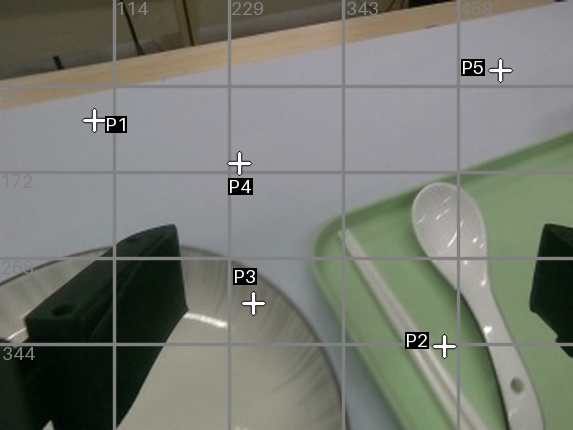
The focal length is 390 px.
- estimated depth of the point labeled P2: 7.3 in
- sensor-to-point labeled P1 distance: 12.5 in
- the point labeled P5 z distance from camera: 15.0 in
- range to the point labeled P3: 7.1 in
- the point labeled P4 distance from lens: 11.2 in
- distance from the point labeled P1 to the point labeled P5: 15.1 in
